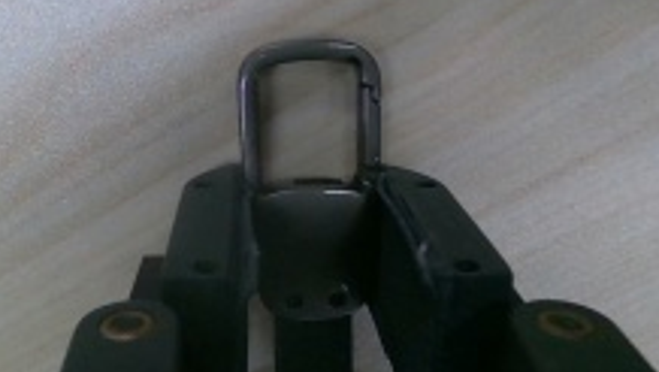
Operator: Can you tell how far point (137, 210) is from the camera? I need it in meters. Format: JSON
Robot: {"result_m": 0.105}
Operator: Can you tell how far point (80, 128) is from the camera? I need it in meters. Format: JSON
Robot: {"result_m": 0.100}
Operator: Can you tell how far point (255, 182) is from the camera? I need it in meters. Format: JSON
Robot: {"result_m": 0.093}
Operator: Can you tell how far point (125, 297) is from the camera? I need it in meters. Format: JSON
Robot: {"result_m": 0.110}
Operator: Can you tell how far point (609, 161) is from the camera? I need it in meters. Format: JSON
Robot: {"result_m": 0.112}
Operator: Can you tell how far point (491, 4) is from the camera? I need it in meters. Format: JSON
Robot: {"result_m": 0.102}
